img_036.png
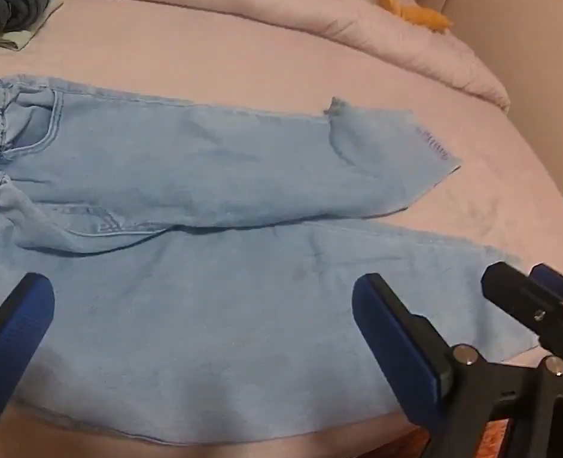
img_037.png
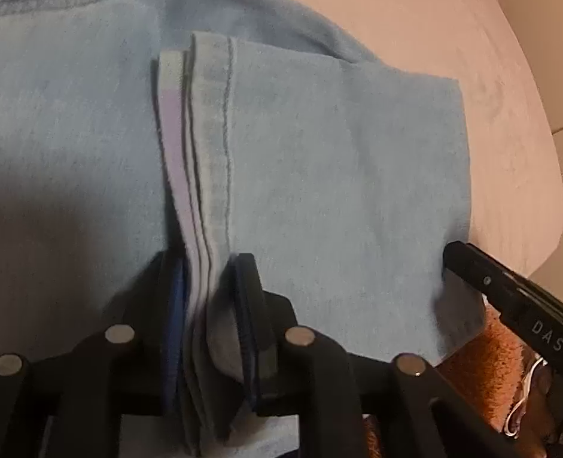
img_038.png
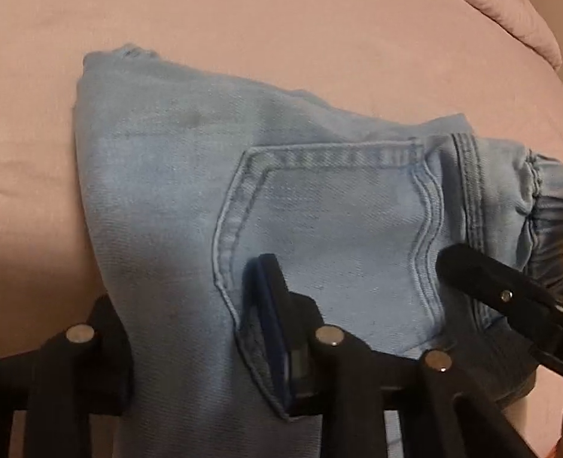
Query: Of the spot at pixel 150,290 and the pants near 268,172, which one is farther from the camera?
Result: The pants near 268,172.
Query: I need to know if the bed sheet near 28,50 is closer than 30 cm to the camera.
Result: Yes.
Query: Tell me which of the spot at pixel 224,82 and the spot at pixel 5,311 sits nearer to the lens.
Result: The spot at pixel 5,311.
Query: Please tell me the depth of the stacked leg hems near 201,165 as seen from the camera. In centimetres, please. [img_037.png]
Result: 11.6 cm.
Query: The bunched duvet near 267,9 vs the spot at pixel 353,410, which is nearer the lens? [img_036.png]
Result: The spot at pixel 353,410.
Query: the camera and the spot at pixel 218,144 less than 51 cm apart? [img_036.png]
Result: Yes.
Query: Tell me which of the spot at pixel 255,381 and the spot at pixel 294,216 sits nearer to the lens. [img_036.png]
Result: The spot at pixel 255,381.
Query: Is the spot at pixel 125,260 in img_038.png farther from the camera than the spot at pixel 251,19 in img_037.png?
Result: No.
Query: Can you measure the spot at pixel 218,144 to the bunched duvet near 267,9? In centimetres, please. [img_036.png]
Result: 40.8 cm.
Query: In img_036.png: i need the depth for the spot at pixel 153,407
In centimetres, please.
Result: 20.0 cm.
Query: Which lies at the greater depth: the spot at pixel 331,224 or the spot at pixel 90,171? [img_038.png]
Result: The spot at pixel 331,224.
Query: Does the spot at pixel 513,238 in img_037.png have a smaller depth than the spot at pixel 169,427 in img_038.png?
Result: No.
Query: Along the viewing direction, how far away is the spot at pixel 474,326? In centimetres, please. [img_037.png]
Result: 22.8 cm.
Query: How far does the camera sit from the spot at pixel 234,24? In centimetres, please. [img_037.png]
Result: 13.5 cm.
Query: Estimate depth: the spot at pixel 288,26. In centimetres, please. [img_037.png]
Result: 14.8 cm.
